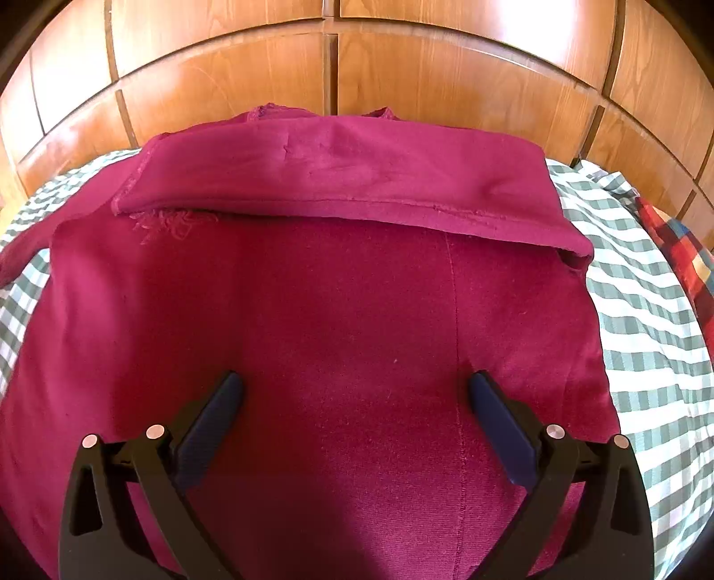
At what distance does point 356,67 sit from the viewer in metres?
0.260

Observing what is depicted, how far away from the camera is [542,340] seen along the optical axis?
114 millimetres

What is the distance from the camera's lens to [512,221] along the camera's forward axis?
0.132 m

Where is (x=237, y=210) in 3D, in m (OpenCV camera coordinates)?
(-0.072, -0.053, 0.150)

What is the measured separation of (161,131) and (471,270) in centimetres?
52.7

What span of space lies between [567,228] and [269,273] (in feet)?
0.586

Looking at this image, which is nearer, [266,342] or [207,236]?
[266,342]

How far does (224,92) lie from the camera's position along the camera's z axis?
28.6cm

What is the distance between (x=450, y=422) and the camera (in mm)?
95

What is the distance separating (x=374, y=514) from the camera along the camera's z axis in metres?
0.075

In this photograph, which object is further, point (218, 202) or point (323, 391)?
point (218, 202)

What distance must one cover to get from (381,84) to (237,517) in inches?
16.55

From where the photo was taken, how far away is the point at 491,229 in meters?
0.135

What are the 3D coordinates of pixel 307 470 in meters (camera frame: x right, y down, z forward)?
(-0.018, 0.062, 0.084)

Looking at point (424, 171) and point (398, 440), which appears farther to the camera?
point (424, 171)

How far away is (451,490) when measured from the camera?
79 millimetres

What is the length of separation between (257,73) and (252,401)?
40.2 centimetres
